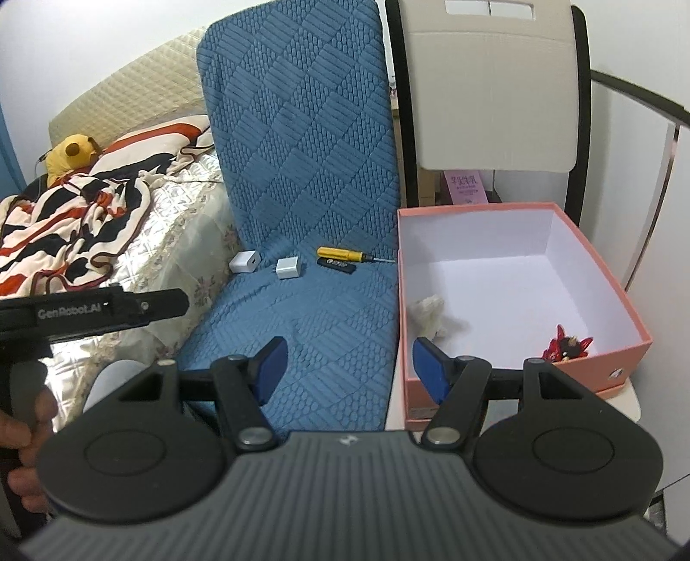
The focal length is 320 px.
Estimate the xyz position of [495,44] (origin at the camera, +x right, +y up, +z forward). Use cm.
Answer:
(22.9, 34.6, 36.8)

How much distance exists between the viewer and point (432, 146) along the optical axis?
1.600 feet

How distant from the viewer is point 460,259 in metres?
0.58

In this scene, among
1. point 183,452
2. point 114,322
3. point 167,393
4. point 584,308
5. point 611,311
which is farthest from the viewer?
point 584,308

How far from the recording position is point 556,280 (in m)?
0.50

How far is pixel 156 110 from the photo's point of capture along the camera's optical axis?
119.1 centimetres

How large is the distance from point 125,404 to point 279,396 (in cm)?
39.1

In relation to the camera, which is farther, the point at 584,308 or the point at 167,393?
the point at 584,308

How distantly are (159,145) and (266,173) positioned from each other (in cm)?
70.9

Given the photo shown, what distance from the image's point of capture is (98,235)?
530 mm

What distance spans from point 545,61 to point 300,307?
604 millimetres

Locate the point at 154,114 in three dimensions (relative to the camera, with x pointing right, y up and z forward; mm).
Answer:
(-948, 737, 1203)

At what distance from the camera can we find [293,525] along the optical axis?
0.04 meters

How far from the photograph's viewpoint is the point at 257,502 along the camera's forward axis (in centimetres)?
3.8

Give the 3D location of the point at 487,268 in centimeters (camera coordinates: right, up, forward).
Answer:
(25.8, -0.5, 55.3)

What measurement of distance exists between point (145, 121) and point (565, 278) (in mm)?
1748

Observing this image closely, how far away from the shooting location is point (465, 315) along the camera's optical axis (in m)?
0.48

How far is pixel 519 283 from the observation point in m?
0.51

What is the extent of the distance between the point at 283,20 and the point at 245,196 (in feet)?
1.19

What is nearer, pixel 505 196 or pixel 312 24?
pixel 312 24

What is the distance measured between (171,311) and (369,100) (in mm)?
438

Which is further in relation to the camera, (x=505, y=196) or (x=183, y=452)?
(x=505, y=196)

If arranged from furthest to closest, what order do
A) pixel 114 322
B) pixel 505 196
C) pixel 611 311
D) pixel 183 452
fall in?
pixel 505 196 → pixel 611 311 → pixel 114 322 → pixel 183 452
